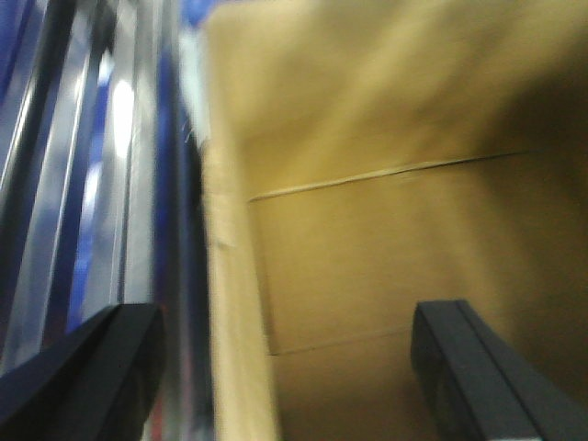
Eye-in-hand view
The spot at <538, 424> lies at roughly 6.8 cm from the camera.
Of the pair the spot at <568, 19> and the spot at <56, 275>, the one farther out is the spot at <56, 275>.
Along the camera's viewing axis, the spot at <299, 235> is 42.7 cm out.
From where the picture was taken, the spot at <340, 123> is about 37.5 cm away.
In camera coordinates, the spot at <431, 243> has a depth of 40.8 cm.
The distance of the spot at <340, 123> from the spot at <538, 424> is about 32.3 cm.
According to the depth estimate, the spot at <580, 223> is 41.6 cm from the camera.
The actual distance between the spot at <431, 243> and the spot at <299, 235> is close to 12.0 cm.
